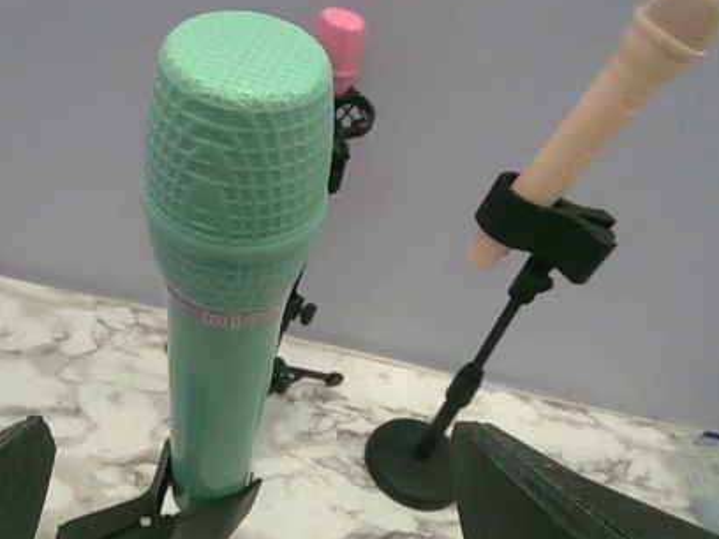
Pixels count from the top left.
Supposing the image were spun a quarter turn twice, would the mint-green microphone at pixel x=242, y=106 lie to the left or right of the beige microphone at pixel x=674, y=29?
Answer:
Right.
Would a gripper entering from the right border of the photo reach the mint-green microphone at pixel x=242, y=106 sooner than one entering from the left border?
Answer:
No.
